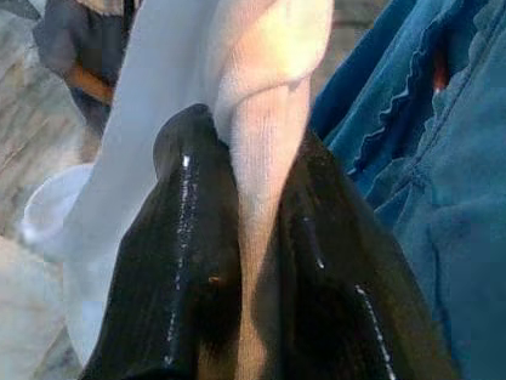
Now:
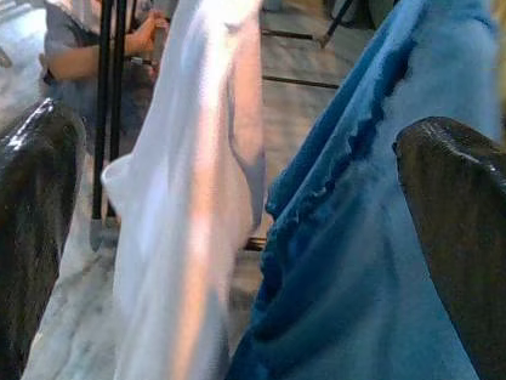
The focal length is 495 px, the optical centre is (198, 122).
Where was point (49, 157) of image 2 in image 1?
on the gripper
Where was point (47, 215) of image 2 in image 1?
on the gripper
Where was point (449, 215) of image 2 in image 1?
on the gripper
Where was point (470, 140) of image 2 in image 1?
on the gripper
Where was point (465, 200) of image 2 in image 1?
on the gripper
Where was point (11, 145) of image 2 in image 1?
on the gripper
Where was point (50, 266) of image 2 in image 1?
on the gripper
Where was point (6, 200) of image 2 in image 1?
on the gripper
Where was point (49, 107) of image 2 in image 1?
on the gripper
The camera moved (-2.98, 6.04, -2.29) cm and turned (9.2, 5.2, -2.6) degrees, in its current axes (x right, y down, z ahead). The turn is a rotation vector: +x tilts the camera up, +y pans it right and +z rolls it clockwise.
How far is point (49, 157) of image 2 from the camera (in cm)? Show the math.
Same point in image 1: it moves with the camera, so can't triangulate
Depth by eye ≈ 7.9 cm
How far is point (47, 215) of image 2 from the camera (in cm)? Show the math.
Same point in image 1: it moves with the camera, so can't triangulate
Depth by eye ≈ 7.8 cm
